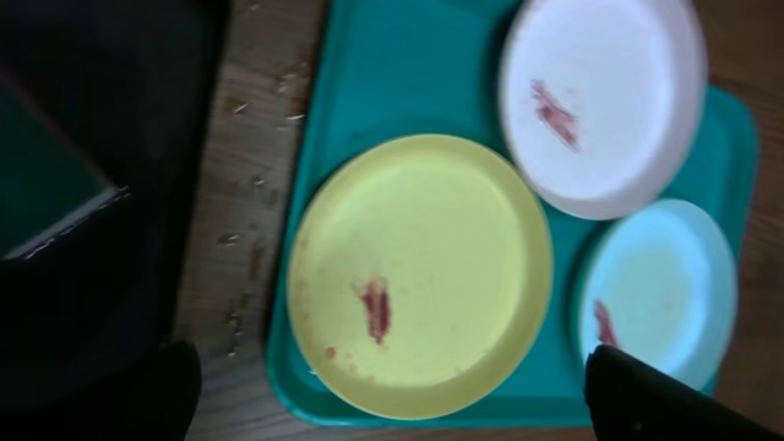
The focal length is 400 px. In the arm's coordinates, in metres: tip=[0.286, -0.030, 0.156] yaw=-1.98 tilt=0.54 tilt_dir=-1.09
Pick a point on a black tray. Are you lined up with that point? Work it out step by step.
Black tray: pixel (123, 74)
Going straight down, the gripper lands at: (303, 267)
Offset right in the image ≈ -0.092 m
Offset up in the image ≈ 0.104 m
Image right, in the arm's axes = (cos(yaw), sin(yaw)) = (cos(-1.98), sin(-1.98)) = (-0.398, -0.917)
Image up, in the arm's axes = (-sin(yaw), cos(yaw)) = (0.917, -0.398)
Move = offset right × image right + offset up × image up = -0.092 × (-0.398, -0.917) + 0.104 × (0.917, -0.398) = (0.132, 0.043) m
New position = tip + move = (0.286, -0.030) + (0.132, 0.043) = (0.418, 0.013) m
Distance to move = √(0.132² + 0.043²) = 0.139 m
Lined up (within 0.02 m)? 0.139 ≥ 0.02, so no
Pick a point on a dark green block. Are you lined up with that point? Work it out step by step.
Dark green block: pixel (44, 184)
Going straight down, the gripper lands at: (303, 267)
Offset right in the image ≈ -0.119 m
Offset up in the image ≈ 0.045 m
Image right, in the arm's axes = (cos(yaw), sin(yaw)) = (cos(-1.98), sin(-1.98)) = (-0.398, -0.917)
Image up, in the arm's axes = (-sin(yaw), cos(yaw)) = (0.917, -0.398)
Move = offset right × image right + offset up × image up = -0.119 × (-0.398, -0.917) + 0.045 × (0.917, -0.398) = (0.089, 0.091) m
New position = tip + move = (0.286, -0.030) + (0.089, 0.091) = (0.375, 0.061) m
Distance to move = √(0.089² + 0.091²) = 0.127 m
Lined up (within 0.02 m)? 0.127 ≥ 0.02, so no
